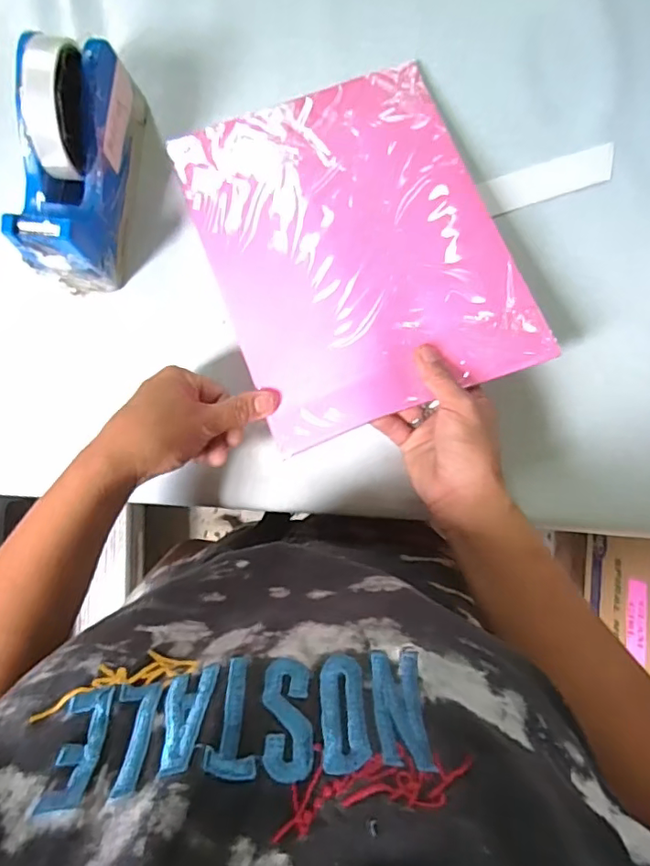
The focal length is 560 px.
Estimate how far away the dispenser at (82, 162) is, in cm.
39.6
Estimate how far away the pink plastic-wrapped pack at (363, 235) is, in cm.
42.7
